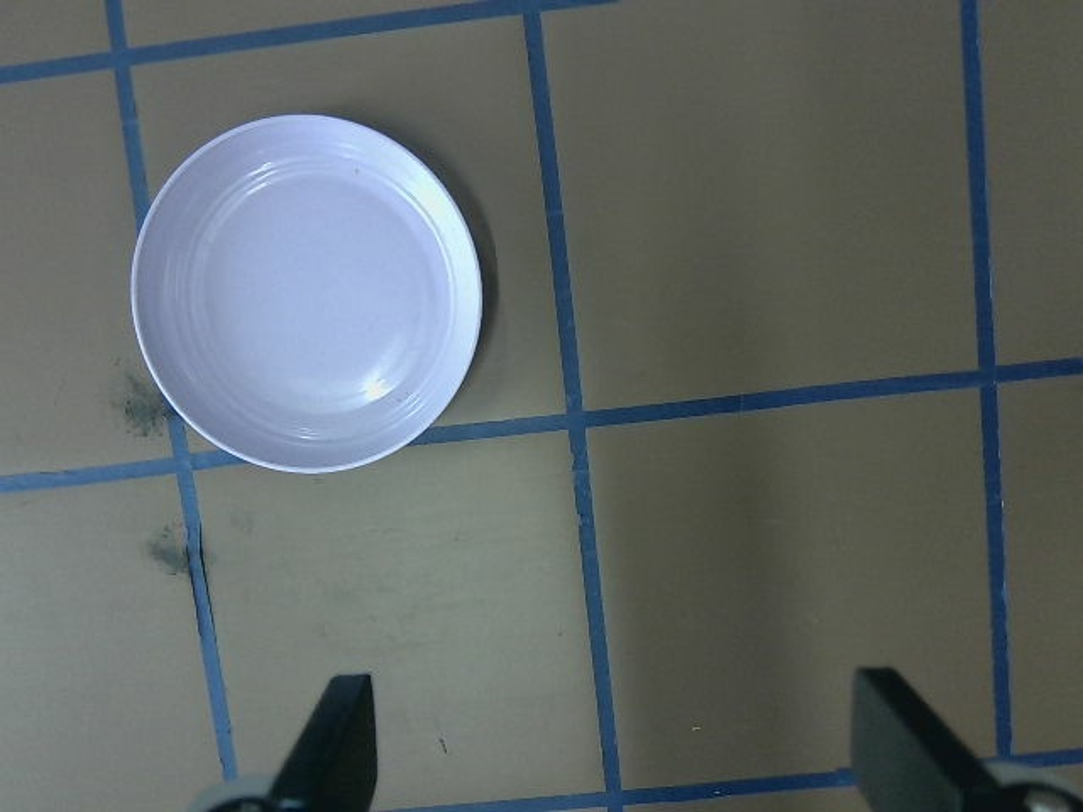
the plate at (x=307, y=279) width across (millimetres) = 198
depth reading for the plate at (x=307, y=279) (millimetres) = 462
